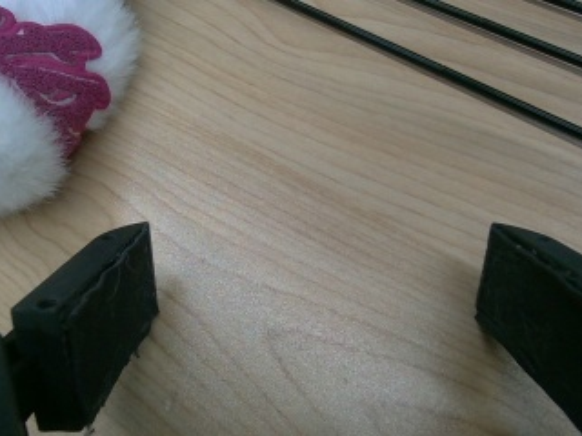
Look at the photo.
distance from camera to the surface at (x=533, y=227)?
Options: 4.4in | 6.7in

4.4in

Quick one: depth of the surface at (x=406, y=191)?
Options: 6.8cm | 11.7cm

11.7cm

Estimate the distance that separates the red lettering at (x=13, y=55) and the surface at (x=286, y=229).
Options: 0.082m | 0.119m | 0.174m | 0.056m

0.082m

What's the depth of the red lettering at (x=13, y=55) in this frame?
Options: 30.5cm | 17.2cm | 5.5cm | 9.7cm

9.7cm

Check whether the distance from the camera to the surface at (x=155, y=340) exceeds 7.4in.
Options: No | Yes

No

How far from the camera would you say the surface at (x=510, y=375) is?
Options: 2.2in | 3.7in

3.7in

